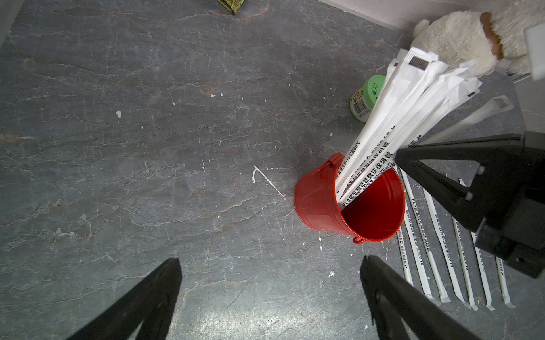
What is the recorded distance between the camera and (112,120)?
260 millimetres

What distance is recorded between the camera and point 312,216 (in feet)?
0.850

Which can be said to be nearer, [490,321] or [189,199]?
[189,199]

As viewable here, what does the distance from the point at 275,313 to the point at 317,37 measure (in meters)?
0.462

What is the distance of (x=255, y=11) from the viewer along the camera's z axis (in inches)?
14.37

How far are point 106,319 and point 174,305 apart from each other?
0.123 ft

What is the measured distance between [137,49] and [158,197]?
0.215 m

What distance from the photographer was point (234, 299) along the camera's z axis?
9.89 inches

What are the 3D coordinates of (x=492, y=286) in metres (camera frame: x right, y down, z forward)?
(0.427, 0.227, 0.371)

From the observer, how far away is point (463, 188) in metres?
0.175

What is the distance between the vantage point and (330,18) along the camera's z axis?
0.415m

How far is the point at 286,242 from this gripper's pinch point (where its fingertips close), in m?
0.201

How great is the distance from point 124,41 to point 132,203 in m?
0.230

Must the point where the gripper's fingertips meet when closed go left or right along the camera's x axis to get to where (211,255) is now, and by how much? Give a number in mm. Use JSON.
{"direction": "left", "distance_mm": 81}

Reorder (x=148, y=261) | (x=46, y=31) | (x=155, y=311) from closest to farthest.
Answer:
(x=155, y=311) → (x=148, y=261) → (x=46, y=31)

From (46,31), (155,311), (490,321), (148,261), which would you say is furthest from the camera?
(490,321)

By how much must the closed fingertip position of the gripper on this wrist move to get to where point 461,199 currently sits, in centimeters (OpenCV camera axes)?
(15.2, -2.2, 5.8)

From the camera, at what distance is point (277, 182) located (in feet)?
0.992

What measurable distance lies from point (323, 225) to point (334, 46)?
0.346 meters

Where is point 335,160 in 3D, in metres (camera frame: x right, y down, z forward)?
(0.073, -0.003, 0.220)

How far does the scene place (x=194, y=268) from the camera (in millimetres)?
247

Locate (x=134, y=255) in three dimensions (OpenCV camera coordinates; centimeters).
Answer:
(-16.8, 10.7, 23.4)

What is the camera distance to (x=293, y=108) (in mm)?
340

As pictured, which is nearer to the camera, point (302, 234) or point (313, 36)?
point (302, 234)

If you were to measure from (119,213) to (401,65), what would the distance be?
33.3 cm

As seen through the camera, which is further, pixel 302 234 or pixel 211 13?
pixel 211 13

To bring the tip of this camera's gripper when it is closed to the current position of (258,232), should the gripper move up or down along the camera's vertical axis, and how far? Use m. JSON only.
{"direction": "down", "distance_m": 0.045}
